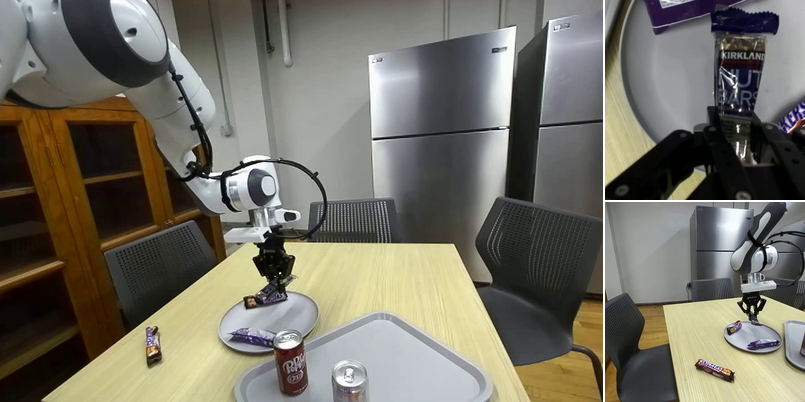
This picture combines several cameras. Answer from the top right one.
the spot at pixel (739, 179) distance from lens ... 7.9 cm
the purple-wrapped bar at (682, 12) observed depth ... 19.9 cm
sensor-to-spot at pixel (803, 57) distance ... 22.4 cm
